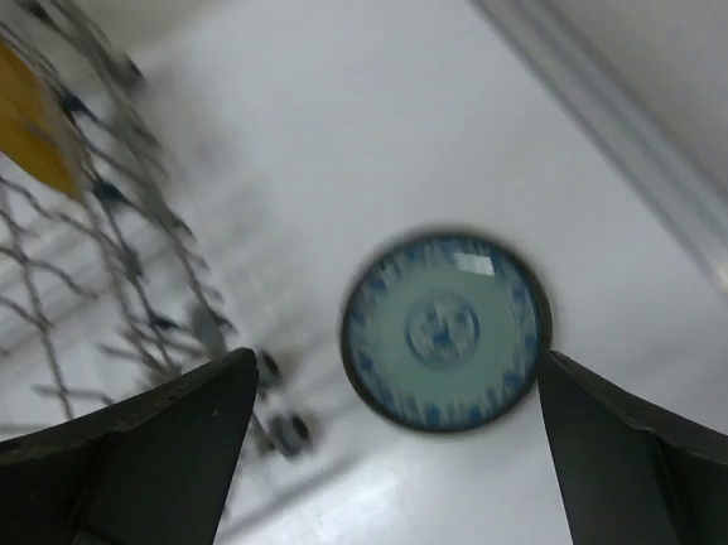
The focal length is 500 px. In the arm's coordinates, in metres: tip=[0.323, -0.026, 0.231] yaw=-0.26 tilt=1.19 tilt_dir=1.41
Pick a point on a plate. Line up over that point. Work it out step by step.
Plate: pixel (447, 322)
Spot straight below the gripper: (481, 415)
Offset right in the image: about -0.023 m
Offset up in the image: about 0.068 m
Image right, in the arm's axes = (cos(yaw), sin(yaw)) = (cos(-0.26), sin(-0.26)) = (0.966, -0.257)
Image up, in the arm's axes = (-sin(yaw), cos(yaw)) = (0.257, 0.966)
Move = offset right * image right + offset up * image up = -0.023 * (0.966, -0.257) + 0.068 * (0.257, 0.966) = (-0.005, 0.072) m
New position = tip + move = (0.323, -0.026) + (-0.005, 0.072) = (0.318, 0.046) m
Distance to move = sqrt((-0.005)^2 + 0.072^2) = 0.072 m
Lined up to begin with (within 0.02 m)? 0.072 >= 0.02, so no
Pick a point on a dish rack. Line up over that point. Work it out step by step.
Dish rack: pixel (102, 202)
Spot straight below the gripper: (481, 415)
Offset right in the image: about -0.318 m
Offset up in the image: about 0.181 m
Image right, in the arm's axes = (cos(yaw), sin(yaw)) = (cos(-0.26), sin(-0.26)) = (0.966, -0.257)
Image up, in the arm's axes = (-sin(yaw), cos(yaw)) = (0.257, 0.966)
Move = offset right * image right + offset up * image up = -0.318 * (0.966, -0.257) + 0.181 * (0.257, 0.966) = (-0.261, 0.257) m
New position = tip + move = (0.323, -0.026) + (-0.261, 0.257) = (0.062, 0.231) m
Distance to move = sqrt((-0.261)^2 + 0.257^2) = 0.366 m
Lined up to begin with (within 0.02 m)? 0.366 >= 0.02, so no
